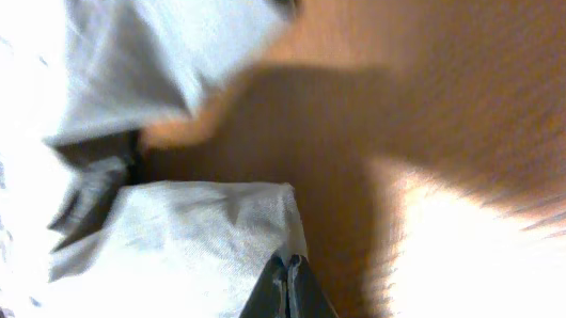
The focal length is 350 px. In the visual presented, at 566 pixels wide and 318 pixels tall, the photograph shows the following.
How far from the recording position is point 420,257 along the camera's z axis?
13.0 cm

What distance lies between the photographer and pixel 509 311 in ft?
0.380

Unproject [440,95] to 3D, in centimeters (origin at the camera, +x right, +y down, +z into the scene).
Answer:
(5.4, -2.2, 11.8)

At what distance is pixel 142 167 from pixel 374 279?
6.04 inches

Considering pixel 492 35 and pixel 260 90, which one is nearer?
pixel 492 35

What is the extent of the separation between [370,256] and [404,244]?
16mm

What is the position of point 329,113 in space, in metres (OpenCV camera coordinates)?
(0.019, -0.019, 0.143)

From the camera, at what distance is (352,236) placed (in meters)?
0.145

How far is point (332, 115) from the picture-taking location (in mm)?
142

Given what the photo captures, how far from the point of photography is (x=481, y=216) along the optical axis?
0.116m

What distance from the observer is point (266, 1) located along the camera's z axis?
14.9 centimetres

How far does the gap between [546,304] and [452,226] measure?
35mm

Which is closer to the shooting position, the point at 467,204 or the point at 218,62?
the point at 467,204

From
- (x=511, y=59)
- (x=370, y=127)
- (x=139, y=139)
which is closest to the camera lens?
(x=511, y=59)

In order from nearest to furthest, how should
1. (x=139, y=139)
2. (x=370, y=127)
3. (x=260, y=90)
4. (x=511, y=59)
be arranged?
(x=511, y=59), (x=370, y=127), (x=260, y=90), (x=139, y=139)

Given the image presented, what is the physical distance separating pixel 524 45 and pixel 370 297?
0.108 meters

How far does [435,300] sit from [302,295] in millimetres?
84

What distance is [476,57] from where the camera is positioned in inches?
4.33

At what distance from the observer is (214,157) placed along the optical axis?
0.184 m

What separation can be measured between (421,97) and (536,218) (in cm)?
5.3

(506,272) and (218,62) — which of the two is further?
(218,62)

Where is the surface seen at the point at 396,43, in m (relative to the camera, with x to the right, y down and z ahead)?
(0.041, -0.041, 0.123)

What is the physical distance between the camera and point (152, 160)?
0.213 m
